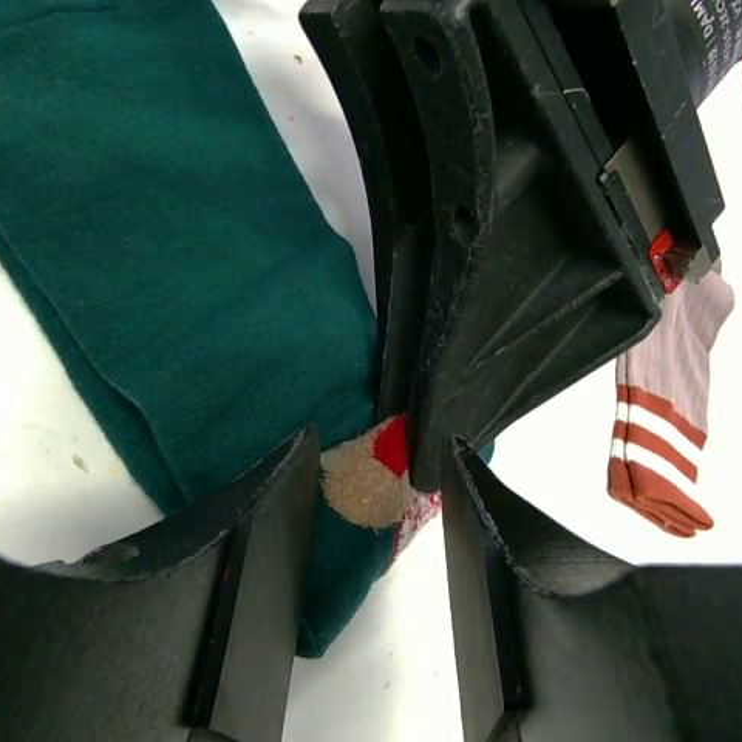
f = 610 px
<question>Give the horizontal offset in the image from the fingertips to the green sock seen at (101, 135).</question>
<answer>6.9 centimetres left</answer>
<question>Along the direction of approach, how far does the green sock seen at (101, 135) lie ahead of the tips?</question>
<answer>5.8 centimetres</answer>
